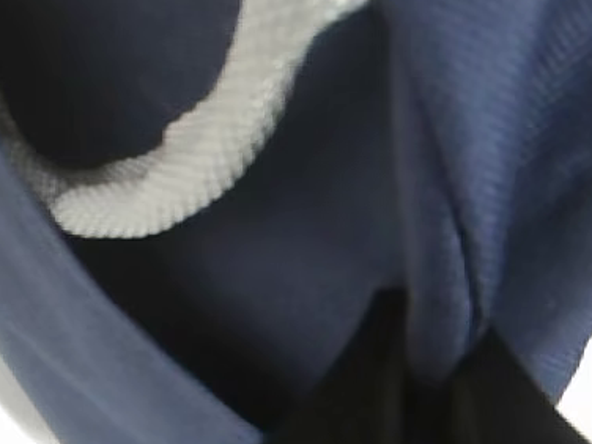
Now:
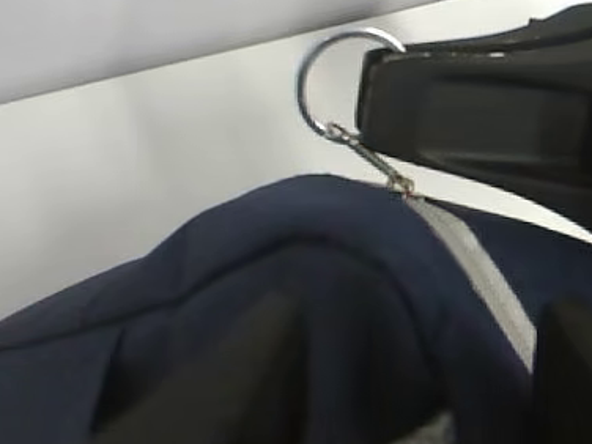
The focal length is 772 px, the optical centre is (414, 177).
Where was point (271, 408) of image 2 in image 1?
on the gripper
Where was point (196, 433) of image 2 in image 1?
on the gripper
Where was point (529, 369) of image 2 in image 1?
on the gripper
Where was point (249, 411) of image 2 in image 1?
on the gripper
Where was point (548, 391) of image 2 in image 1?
on the gripper
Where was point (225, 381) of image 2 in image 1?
on the gripper
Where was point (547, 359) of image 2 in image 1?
on the gripper
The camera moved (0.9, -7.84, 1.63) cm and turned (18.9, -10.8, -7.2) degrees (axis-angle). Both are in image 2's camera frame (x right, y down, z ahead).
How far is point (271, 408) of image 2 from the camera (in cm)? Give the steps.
Match in image 1: it moves with the camera, so can't triangulate
Depth ≈ 8.8 cm
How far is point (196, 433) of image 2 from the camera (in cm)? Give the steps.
Match in image 1: it moves with the camera, so can't triangulate
Depth ≈ 7.6 cm
